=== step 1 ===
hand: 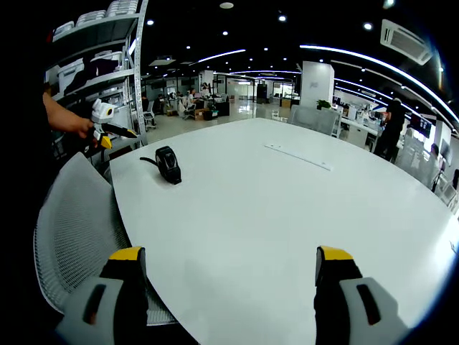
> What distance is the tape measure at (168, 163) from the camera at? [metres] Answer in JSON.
{"answer_m": 0.37}
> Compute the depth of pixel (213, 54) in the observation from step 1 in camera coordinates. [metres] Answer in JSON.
{"answer_m": 4.23}
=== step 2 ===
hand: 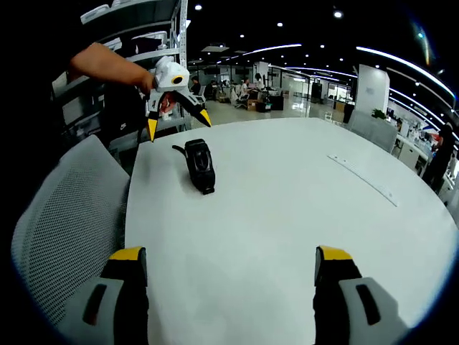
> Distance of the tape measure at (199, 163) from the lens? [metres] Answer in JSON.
{"answer_m": 0.28}
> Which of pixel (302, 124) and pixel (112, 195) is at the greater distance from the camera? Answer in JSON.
{"answer": "pixel (302, 124)"}
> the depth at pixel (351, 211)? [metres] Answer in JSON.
{"answer_m": 0.24}
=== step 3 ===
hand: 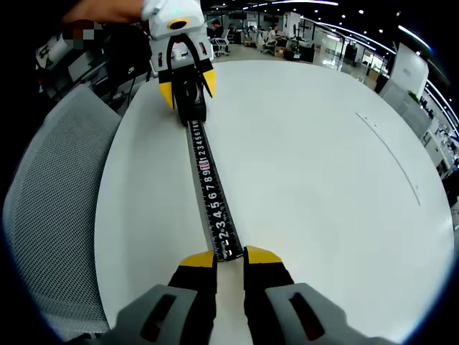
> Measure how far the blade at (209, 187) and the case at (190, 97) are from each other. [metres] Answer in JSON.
{"answer_m": 0.14}
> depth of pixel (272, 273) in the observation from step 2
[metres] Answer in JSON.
{"answer_m": 0.16}
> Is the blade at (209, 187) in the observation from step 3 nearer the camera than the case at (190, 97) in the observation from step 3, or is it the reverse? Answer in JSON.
{"answer": "blade"}
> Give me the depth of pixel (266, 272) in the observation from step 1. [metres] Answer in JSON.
{"answer_m": 0.19}
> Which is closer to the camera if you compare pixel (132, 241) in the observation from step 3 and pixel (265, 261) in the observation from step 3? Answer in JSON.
{"answer": "pixel (265, 261) in the observation from step 3"}
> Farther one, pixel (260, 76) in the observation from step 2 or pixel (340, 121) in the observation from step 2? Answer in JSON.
{"answer": "pixel (260, 76) in the observation from step 2"}
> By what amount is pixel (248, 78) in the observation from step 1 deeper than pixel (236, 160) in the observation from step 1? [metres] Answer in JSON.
{"answer_m": 4.73}
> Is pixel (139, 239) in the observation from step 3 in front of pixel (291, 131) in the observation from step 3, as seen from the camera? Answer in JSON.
{"answer": true}
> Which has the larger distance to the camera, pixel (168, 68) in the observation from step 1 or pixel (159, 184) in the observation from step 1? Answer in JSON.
{"answer": "pixel (168, 68) in the observation from step 1"}
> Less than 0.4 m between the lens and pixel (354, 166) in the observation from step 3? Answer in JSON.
{"answer": true}
